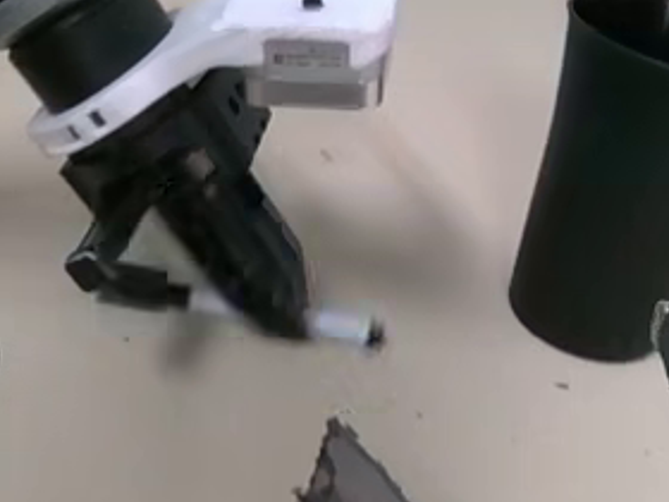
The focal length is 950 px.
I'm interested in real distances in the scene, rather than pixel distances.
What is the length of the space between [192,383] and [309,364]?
0.043 metres

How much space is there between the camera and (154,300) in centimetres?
33.6

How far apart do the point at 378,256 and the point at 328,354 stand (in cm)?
7.1

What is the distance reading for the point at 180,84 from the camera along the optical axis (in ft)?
0.931

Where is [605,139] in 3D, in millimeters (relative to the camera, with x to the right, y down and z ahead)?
(82, -34, 301)

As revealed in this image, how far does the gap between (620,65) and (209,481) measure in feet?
0.561

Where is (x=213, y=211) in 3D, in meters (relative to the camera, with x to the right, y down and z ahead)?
(-0.040, -0.013, 0.308)

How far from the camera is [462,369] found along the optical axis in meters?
0.339

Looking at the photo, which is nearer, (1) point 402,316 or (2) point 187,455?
(2) point 187,455

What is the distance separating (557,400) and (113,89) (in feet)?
0.600

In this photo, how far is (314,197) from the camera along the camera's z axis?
42.3cm

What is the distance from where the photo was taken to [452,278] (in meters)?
0.387

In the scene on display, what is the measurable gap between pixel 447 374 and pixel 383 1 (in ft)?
0.428

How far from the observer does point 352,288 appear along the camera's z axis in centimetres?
37.0

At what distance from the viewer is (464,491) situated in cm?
28.6

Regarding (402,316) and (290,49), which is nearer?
(290,49)

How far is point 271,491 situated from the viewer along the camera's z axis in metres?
0.274

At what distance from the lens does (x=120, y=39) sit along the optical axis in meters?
0.279

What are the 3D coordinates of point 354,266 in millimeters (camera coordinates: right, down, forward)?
(8, 7, 383)

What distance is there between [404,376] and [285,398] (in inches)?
1.78
